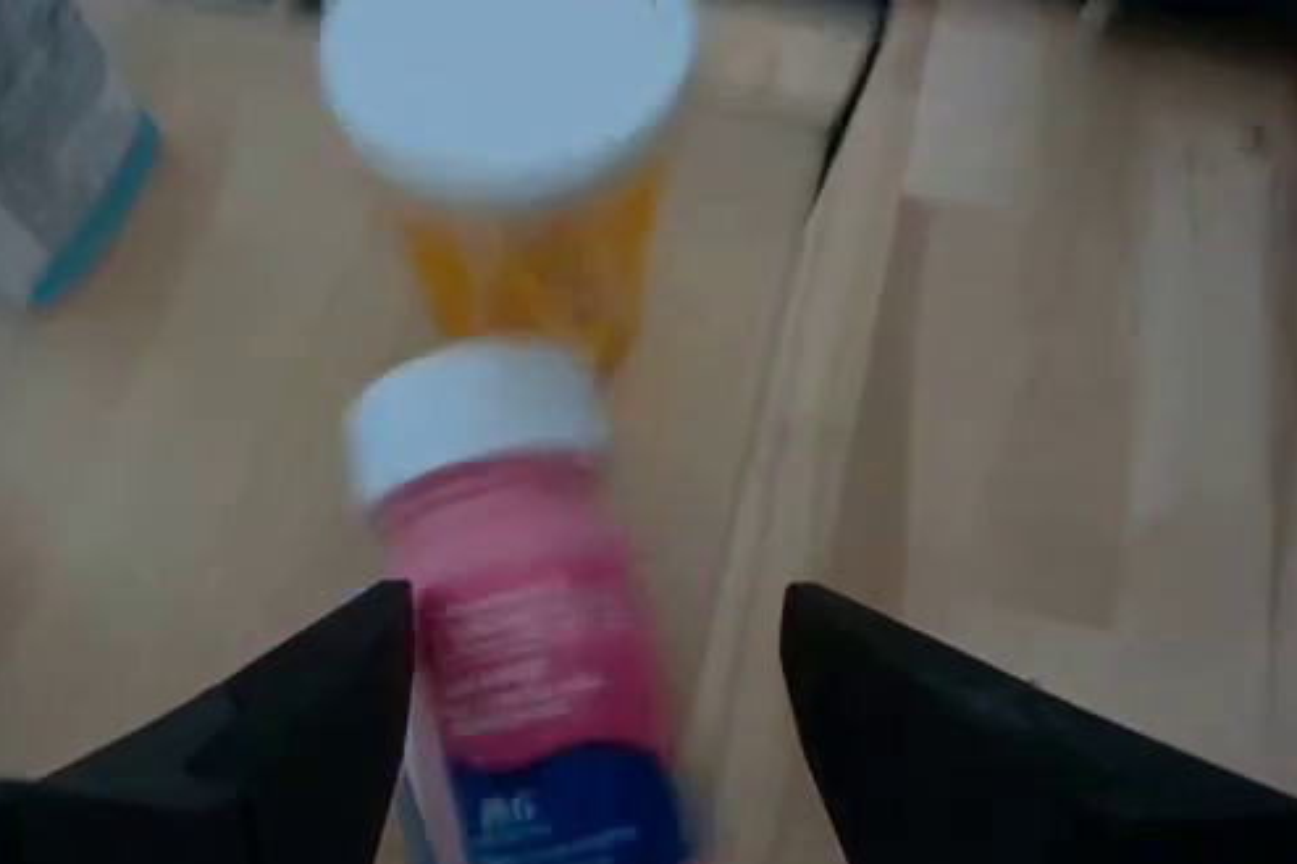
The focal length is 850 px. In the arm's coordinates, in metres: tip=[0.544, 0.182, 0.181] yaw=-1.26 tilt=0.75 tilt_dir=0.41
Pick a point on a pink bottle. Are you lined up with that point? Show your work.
Pink bottle: at (526, 644)
Going straight down, the gripper lands at: (614, 628)
Gap right in the picture ~ -0.011 m
Gap up in the picture ~ -0.004 m
Picture right, in the arm's axes = (cos(yaw), sin(yaw)) = (cos(-1.26), sin(-1.26)) = (0.306, -0.952)
Picture up, in the arm's axes = (-sin(yaw), cos(yaw)) = (0.952, 0.306)
Move = gap right * picture right + gap up * picture up = -0.011 * (0.306, -0.952) + (-0.004) * (0.952, 0.306) = (-0.007, 0.009) m
Target = tip + move = (0.544, 0.182) + (-0.007, 0.009) = (0.537, 0.191) m
Length of the move = sqrt((-0.007)**2 + 0.009**2) = 0.011 m
Lined up (within 0.02 m)? 0.011 < 0.02, so yes
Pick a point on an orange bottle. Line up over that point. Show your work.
Orange bottle: at (510, 158)
Going straight down, the gripper lands at: (614, 628)
Gap right in the picture ~ -0.009 m
Gap up in the picture ~ 0.043 m
Picture right, in the arm's axes = (cos(yaw), sin(yaw)) = (cos(-1.26), sin(-1.26)) = (0.306, -0.952)
Picture up, in the arm's axes = (-sin(yaw), cos(yaw)) = (0.952, 0.306)
Move = gap right * picture right + gap up * picture up = -0.009 * (0.306, -0.952) + 0.043 * (0.952, 0.306) = (0.038, 0.022) m
Target = tip + move = (0.544, 0.182) + (0.038, 0.022) = (0.582, 0.204) m
Length of the move = sqrt(0.038**2 + 0.022**2) = 0.044 m
Lined up before the move (within 0.02 m)? 0.044 >= 0.02, so no
